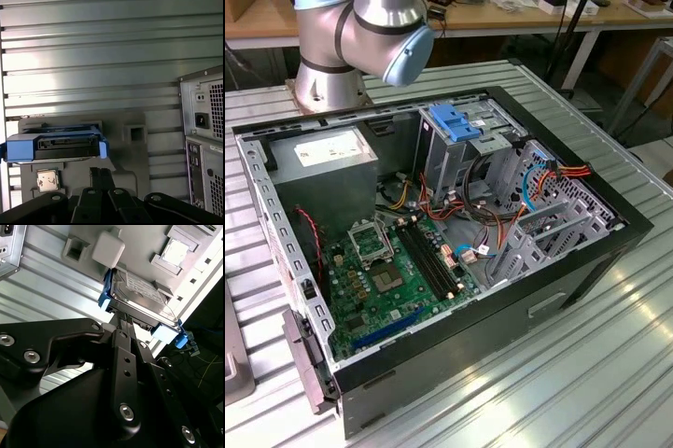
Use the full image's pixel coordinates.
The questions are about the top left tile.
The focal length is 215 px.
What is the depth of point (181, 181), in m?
0.37
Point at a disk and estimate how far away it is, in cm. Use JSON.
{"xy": [57, 147], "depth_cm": 21.8}
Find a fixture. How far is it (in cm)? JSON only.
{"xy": [132, 126], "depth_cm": 33.4}
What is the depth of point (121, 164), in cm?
36.7
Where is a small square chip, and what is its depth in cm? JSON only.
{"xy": [48, 180], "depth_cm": 35.0}
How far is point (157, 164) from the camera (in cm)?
37.3
